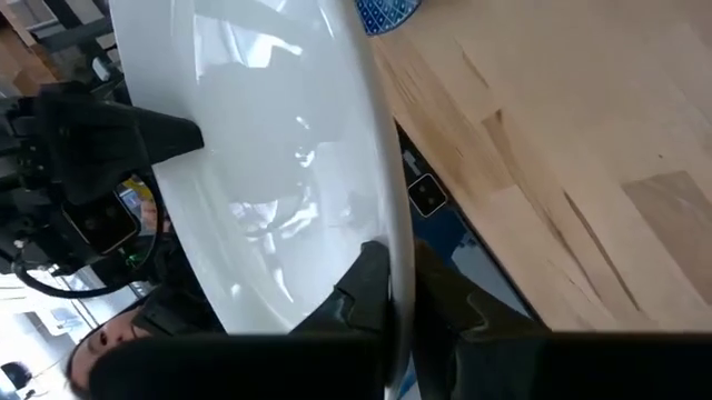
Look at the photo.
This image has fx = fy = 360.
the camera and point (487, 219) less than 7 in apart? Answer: no
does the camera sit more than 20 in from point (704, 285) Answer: no
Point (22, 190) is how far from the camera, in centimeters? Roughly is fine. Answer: roughly 18 cm
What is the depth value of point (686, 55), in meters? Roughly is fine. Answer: roughly 0.22 m
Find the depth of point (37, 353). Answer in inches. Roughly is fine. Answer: roughly 100 in
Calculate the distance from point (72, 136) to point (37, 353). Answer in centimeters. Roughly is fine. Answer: roughly 335 cm
